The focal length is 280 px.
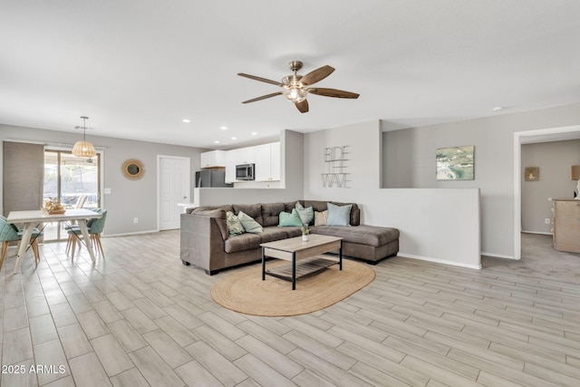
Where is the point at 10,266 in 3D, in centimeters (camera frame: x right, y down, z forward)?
(-416, 108, 416)

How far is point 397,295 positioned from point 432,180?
3170 mm

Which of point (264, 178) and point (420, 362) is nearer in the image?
point (420, 362)

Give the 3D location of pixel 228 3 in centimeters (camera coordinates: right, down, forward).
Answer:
(-42, -130, 191)

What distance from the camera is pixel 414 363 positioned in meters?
1.90

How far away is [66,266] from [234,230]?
254 centimetres

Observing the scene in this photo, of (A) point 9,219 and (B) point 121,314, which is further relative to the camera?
(A) point 9,219

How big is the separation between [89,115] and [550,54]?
247 inches

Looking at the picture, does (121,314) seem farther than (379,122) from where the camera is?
No

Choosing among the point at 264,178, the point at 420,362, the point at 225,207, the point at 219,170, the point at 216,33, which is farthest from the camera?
the point at 219,170

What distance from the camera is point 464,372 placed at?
1.80 meters

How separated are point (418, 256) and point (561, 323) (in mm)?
2287

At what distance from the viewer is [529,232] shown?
23.9 ft

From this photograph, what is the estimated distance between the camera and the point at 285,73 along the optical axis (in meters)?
3.04

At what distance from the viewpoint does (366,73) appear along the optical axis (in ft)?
10.1

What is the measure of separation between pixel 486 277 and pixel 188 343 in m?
3.75

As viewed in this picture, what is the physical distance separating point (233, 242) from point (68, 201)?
4.87m

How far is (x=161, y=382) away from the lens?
171cm

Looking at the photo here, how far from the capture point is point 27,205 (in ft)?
18.7

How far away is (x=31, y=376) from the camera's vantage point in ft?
5.75

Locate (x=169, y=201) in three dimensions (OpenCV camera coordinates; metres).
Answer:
(-3.39, 0.23, 7.82)

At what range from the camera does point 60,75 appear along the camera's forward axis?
3.11 metres

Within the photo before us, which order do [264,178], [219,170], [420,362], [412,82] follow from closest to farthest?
[420,362] < [412,82] < [264,178] < [219,170]
